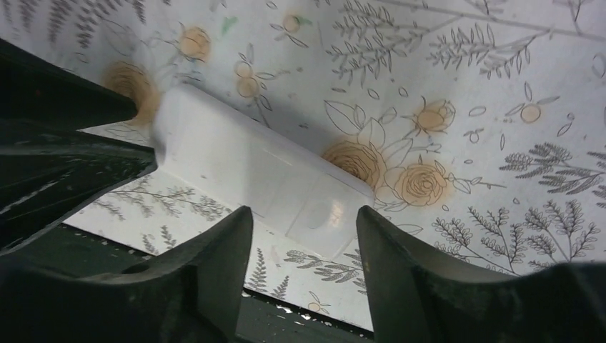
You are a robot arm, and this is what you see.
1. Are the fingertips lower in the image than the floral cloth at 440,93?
yes
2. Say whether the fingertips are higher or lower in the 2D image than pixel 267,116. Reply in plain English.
The fingertips are lower in the 2D image.
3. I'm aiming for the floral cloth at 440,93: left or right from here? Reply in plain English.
right
